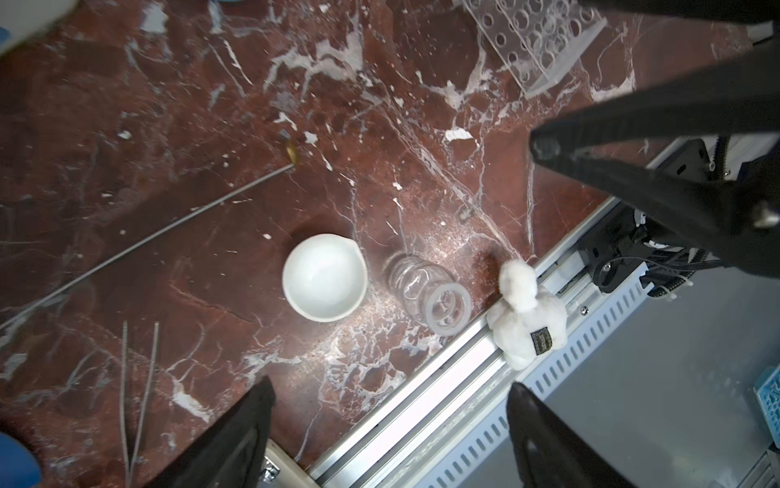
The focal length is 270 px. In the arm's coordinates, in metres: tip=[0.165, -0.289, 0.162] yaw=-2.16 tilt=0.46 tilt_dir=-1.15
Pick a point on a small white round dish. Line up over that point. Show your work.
Small white round dish: at (323, 283)
Spot straight below the gripper: (343, 294)
Offset right in the picture ≈ -0.016 m
Offset up in the picture ≈ 0.009 m
Picture right, in the arm's axes = (cos(yaw), sin(yaw)) = (cos(-2.16), sin(-2.16)) = (-0.556, -0.831)
Picture up, in the arm's axes = (-sin(yaw), cos(yaw)) = (0.831, -0.556)
Move = offset right × picture right + offset up × picture up = -0.016 × (-0.556, -0.831) + 0.009 × (0.831, -0.556) = (0.016, 0.008) m
Goal = tip + move = (0.165, -0.289) + (0.016, 0.008) = (0.181, -0.281) m
Distance to move = √(0.016² + 0.008²) = 0.018 m
Lined up to begin with (within 0.02 m)? 0.018 < 0.02, so yes
